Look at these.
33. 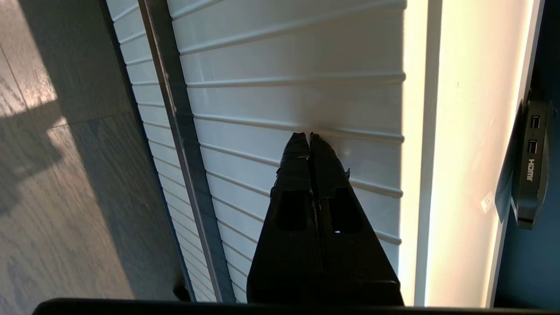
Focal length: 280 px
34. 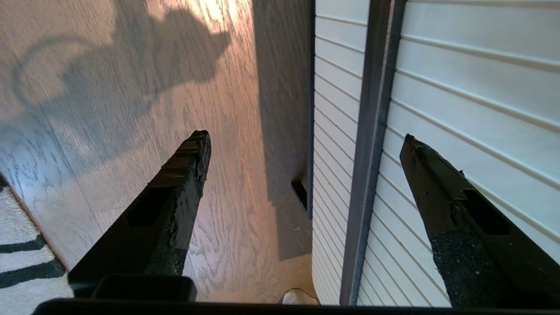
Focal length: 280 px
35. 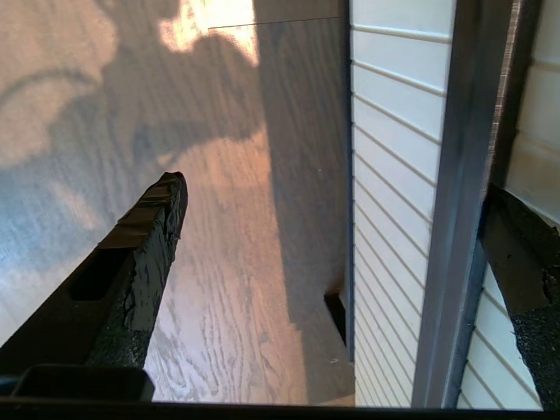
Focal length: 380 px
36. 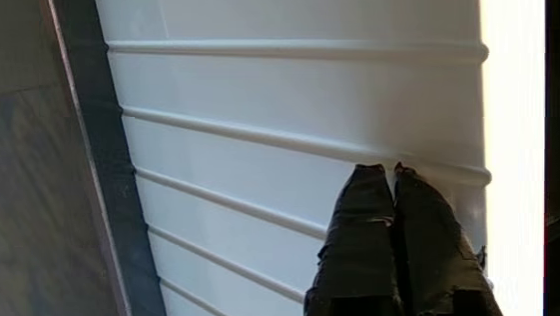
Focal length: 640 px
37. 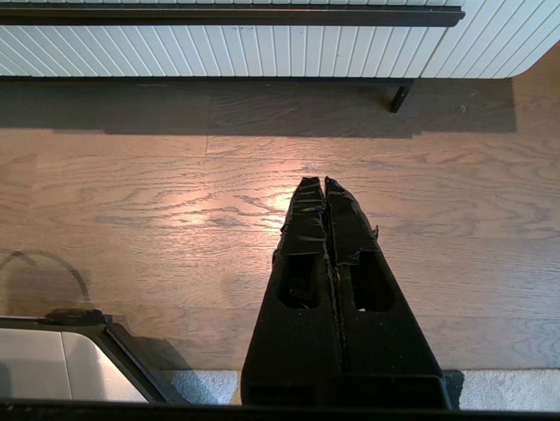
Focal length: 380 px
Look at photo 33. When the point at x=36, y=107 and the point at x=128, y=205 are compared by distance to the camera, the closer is the point at x=36, y=107.
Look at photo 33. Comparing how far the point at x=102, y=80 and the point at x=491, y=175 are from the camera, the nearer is the point at x=491, y=175.
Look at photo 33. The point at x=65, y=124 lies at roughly 14.3 inches from the camera.
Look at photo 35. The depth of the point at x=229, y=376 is 21.0 inches.
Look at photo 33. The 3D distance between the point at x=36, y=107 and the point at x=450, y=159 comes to 17.4 inches.
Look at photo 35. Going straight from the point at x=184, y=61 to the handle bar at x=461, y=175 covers 11.0 inches.
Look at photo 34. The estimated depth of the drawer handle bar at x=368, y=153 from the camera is 9.1 inches.
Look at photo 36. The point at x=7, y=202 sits 18.4 inches from the camera.
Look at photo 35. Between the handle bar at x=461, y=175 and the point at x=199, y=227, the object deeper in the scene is the point at x=199, y=227.
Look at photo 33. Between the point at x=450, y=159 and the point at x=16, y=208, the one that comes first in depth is the point at x=450, y=159.
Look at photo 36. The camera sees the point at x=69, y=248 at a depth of 19.6 inches.
